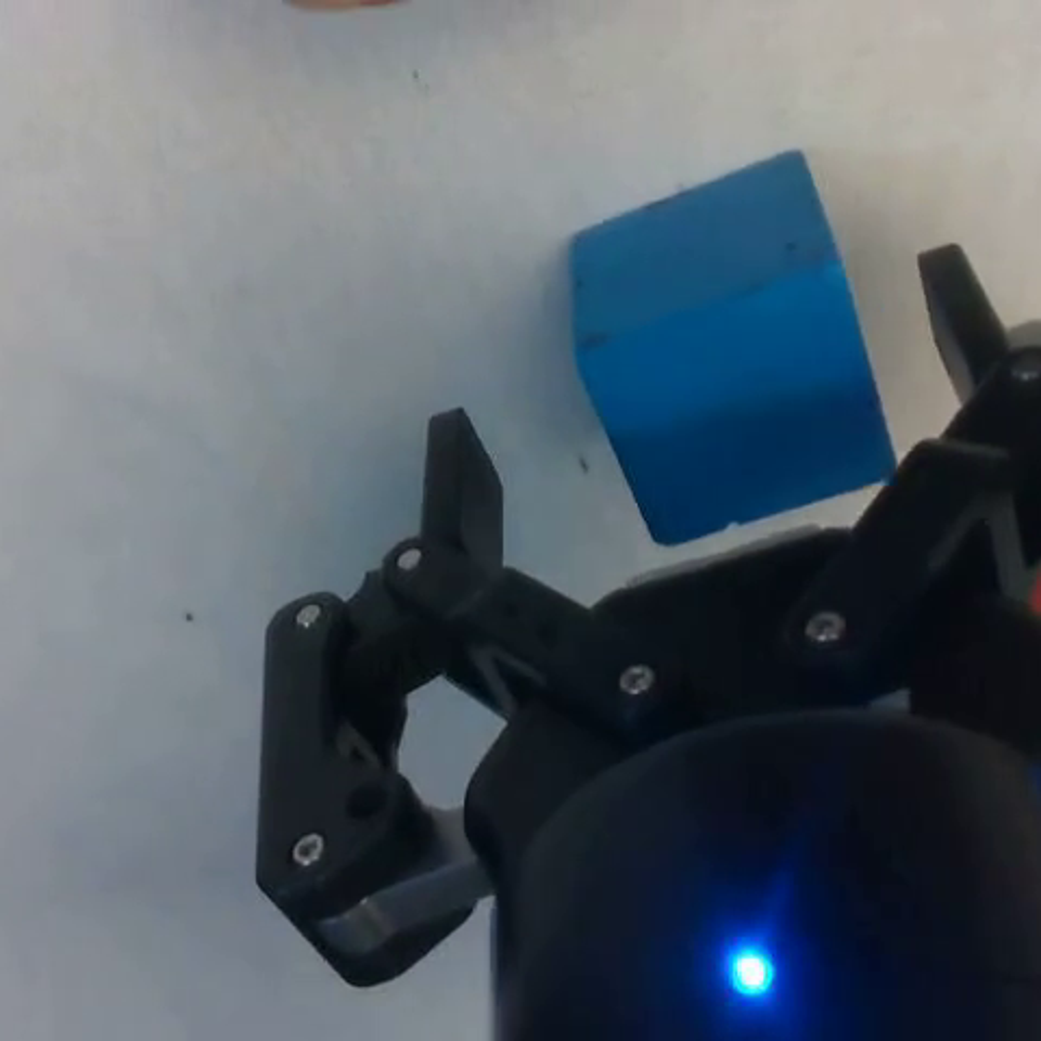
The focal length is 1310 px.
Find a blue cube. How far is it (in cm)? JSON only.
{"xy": [723, 367], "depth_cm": 23.7}
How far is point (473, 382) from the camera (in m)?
0.299
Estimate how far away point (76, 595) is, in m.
0.340
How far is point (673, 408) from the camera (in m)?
0.242
